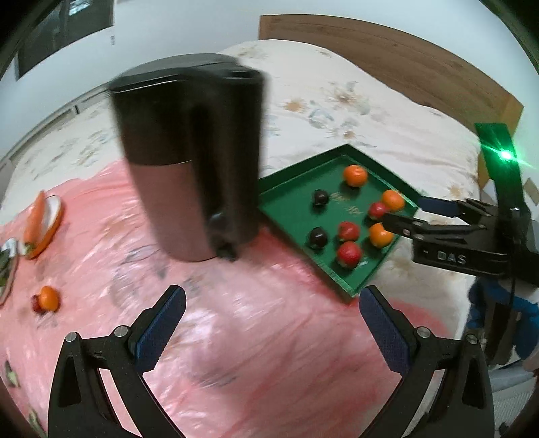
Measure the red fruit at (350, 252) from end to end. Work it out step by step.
Actual size ≈ 3.3 cm
Opposite edges: (341, 266), (356, 244)
Size in the image = √((356 - 341)² + (266 - 244)²) = 27 px
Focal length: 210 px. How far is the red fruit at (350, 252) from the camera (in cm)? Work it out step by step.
Depth = focal length · actual size / size in the image = 210 · 3.3 / 27 = 25.7 cm
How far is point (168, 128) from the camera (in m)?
0.129
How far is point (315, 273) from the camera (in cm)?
24.7
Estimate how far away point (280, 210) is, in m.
0.322
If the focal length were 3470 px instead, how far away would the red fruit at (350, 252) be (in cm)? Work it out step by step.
Depth = focal length · actual size / size in the image = 3470 · 3.3 / 27 = 424.1 cm
